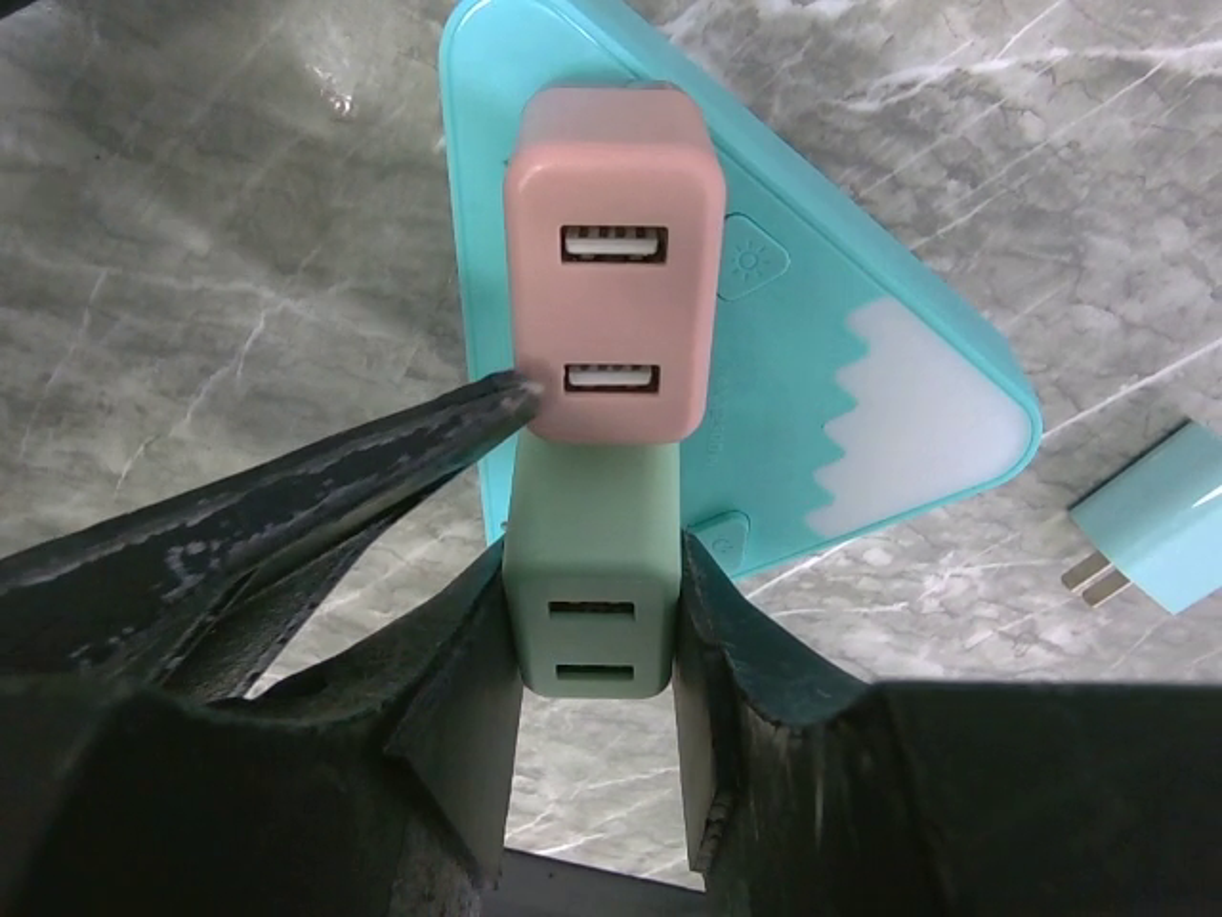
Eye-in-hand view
Q1. If a laser dot intended for the teal socket block @ (592, 574) fell on the small teal plug @ (1152, 520), would the dot be off to the left or right of where it should be?
A1. right

Q2. If the photo were rotated 90 degrees clockwise, which would be further left: the teal socket block @ (592, 574) or the pink plug @ (613, 182)?
A2. the teal socket block

Q3. First claim: the small teal plug @ (1152, 520) is nearer the camera than the teal socket block @ (592, 574). Second claim: the teal socket block @ (592, 574) is nearer the camera than the small teal plug @ (1152, 520). Which is false, the first claim or the second claim?
A3. the first claim

Q4. If the photo were rotated 90 degrees clockwise, would the pink plug @ (613, 182) appear below or above the small teal plug @ (1152, 520)?
A4. above

Q5. If a sonar at the camera pinged, whose echo would come back last, the teal socket block @ (592, 574) or the small teal plug @ (1152, 520)?
A5. the small teal plug

